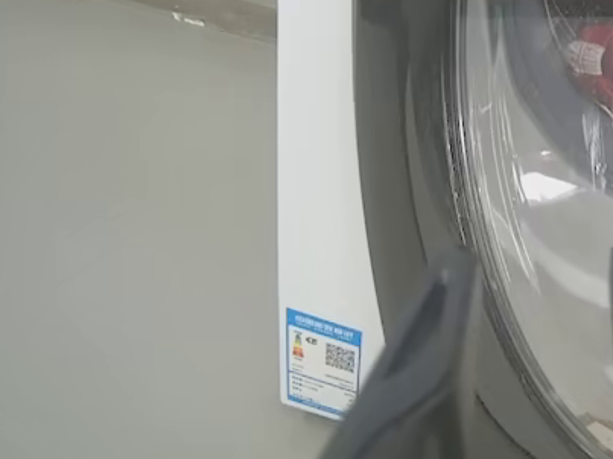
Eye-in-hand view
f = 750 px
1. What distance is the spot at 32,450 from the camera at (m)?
0.714 metres
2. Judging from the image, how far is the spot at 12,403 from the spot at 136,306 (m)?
0.142 metres
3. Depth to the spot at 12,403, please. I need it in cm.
76.1 centimetres
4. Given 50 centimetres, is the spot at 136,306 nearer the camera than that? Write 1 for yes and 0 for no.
0
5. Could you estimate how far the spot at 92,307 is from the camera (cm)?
85.5 centimetres
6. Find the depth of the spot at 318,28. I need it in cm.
47.6 centimetres
